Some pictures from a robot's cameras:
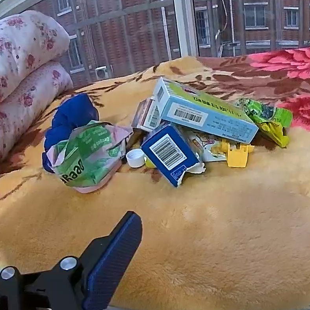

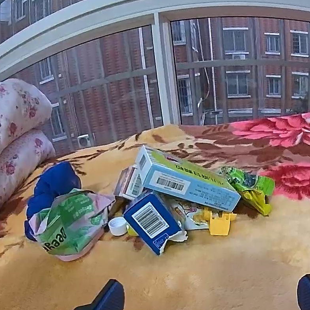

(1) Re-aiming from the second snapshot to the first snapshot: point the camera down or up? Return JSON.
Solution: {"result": "down"}
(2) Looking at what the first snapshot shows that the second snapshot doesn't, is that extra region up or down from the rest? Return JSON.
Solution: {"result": "down"}
